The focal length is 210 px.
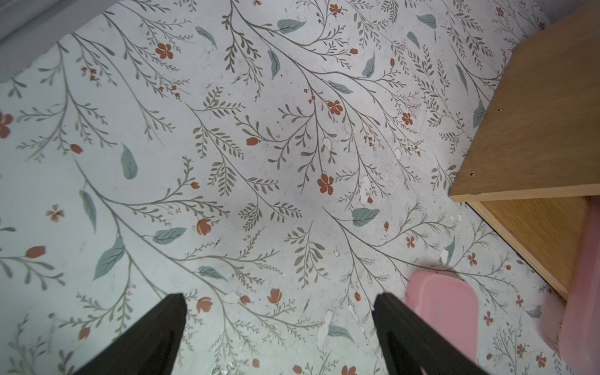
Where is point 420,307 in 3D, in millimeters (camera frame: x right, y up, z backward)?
(131, -110, -203)

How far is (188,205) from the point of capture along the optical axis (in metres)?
0.168

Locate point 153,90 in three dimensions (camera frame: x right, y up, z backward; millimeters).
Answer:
(-108, 73, -172)

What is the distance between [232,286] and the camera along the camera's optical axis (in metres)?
0.169

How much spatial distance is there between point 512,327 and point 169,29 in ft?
1.480

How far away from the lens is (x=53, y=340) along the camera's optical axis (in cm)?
13.8

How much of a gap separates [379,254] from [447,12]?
30.3 cm

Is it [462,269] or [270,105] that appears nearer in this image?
[270,105]

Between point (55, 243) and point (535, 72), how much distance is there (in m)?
0.478

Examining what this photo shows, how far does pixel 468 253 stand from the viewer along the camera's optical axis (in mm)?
232

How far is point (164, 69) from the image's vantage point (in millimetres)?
176

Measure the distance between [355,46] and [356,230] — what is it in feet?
0.605

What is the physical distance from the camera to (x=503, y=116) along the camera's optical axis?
0.777ft

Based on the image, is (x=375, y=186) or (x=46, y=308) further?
(x=375, y=186)

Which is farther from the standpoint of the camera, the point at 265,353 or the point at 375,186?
the point at 375,186

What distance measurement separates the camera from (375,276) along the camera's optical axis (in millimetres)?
201

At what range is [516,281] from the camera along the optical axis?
0.244 metres

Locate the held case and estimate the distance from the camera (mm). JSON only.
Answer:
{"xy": [444, 312], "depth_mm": 211}
